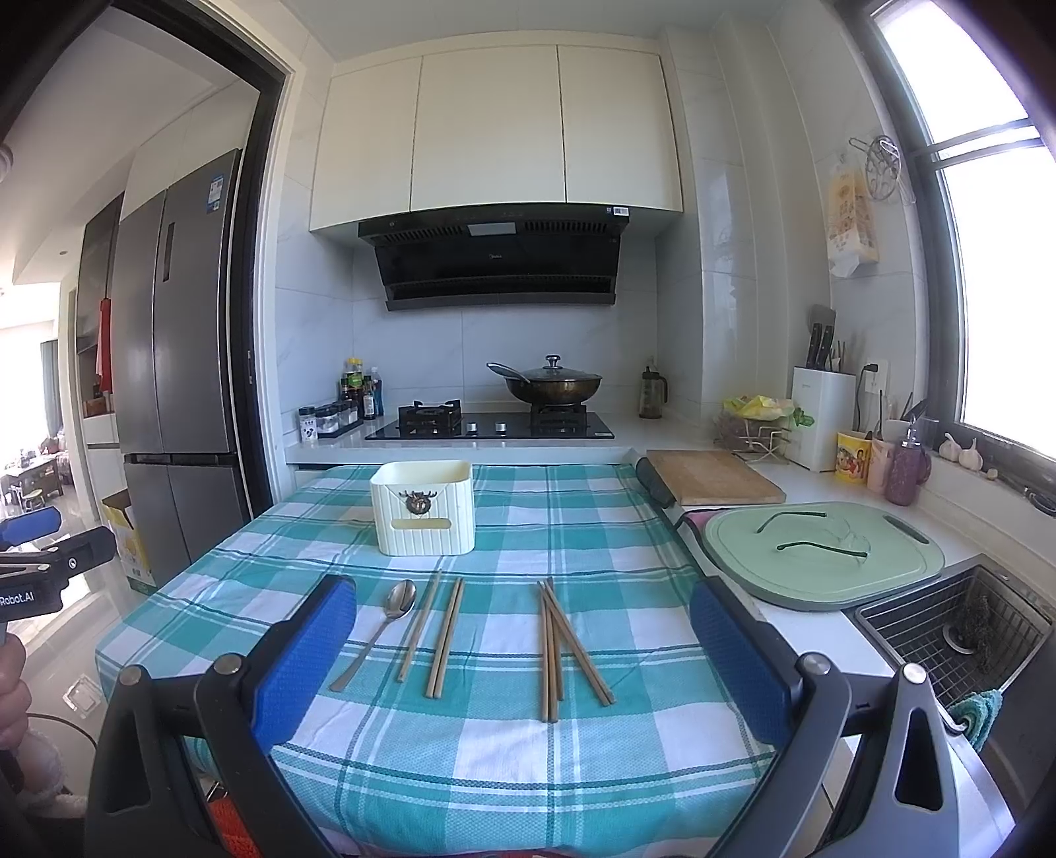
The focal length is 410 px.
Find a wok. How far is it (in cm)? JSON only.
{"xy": [548, 385], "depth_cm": 118.7}
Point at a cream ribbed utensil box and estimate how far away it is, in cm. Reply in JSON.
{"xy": [423, 501], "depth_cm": 60.0}
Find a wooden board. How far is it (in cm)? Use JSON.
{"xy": [701, 478], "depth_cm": 72.3}
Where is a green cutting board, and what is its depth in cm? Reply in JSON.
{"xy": [757, 567], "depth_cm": 41.3}
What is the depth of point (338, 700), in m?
0.320
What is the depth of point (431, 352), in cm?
156.4
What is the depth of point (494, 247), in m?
1.273
